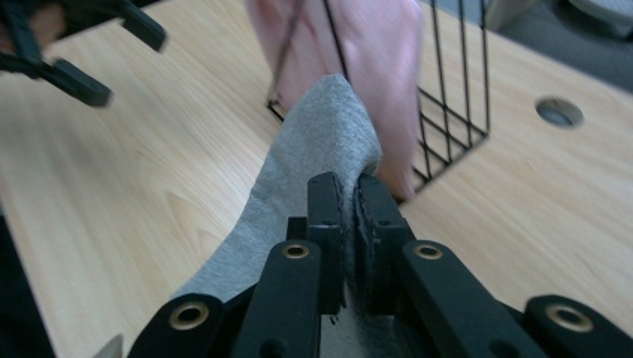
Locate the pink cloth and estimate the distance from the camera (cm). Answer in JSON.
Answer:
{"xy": [373, 51], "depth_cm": 20.9}

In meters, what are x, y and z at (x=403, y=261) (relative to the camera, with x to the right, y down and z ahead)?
(0.019, 0.018, 0.069)

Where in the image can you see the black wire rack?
(454, 105)

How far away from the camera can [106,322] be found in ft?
0.809

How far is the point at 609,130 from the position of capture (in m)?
0.347

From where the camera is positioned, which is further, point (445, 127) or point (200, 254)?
point (445, 127)

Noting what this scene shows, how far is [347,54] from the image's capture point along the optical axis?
21.0cm

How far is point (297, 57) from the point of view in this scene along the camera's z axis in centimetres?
26.2

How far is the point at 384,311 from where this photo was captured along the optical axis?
0.263 ft

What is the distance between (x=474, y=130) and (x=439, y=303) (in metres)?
0.341

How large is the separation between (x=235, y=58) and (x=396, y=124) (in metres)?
0.291

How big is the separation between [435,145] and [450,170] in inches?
1.32

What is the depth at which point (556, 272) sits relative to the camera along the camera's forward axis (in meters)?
0.262

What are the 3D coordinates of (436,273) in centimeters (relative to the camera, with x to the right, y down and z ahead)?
(2.3, 1.8, 6.2)

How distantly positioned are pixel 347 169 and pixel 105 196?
11.68 inches

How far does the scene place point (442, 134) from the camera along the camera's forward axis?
1.142ft

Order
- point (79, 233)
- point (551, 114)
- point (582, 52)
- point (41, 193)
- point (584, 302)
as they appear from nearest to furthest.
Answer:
point (584, 302) → point (79, 233) → point (41, 193) → point (551, 114) → point (582, 52)

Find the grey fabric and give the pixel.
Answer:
(314, 149)

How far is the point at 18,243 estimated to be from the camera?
288 mm

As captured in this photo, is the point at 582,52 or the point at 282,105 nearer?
the point at 282,105
